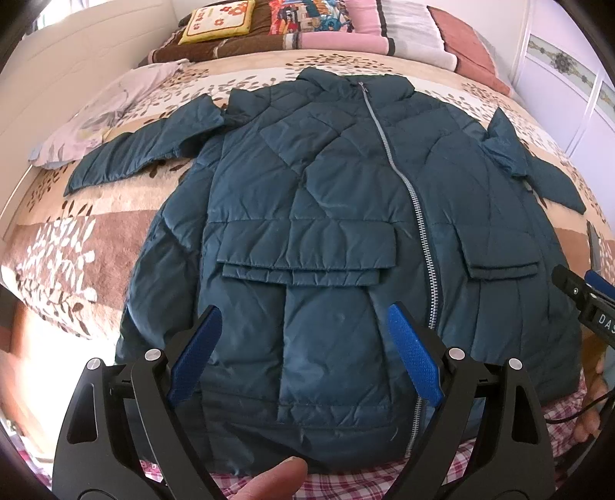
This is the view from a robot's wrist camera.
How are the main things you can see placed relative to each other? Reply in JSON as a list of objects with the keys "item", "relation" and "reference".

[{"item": "jacket", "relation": "on", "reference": "bed"}, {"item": "cushions", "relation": "on", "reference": "bed"}]

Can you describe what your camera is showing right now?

A dark teal quilted jacket with a silver zip is spread out on a patterned bed, with cushions behind it and black and blue gripper fingers in the foreground.

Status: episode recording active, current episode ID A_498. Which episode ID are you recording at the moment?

A_498

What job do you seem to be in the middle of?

Probably folding a jacket

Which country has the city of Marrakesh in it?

Marrakesh is in Morocco.

Distance of the zip seen at (422, 230) from the lens in millimetres? Tell me briefly.

Looks like 192 mm.

